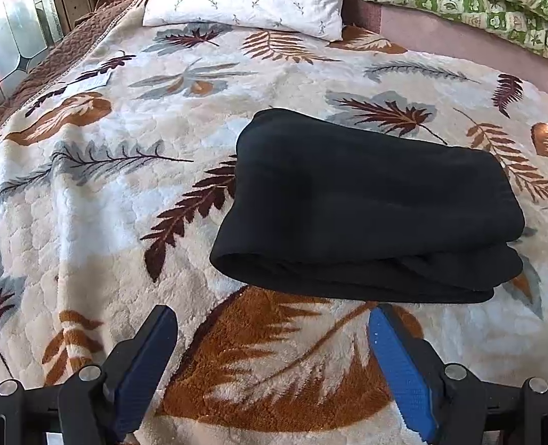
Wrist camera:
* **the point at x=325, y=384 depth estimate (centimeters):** 15.4
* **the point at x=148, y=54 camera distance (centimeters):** 45.7
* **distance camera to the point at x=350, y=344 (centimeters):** 16.8
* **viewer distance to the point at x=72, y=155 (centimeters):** 26.7
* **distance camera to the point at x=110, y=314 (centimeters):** 17.3
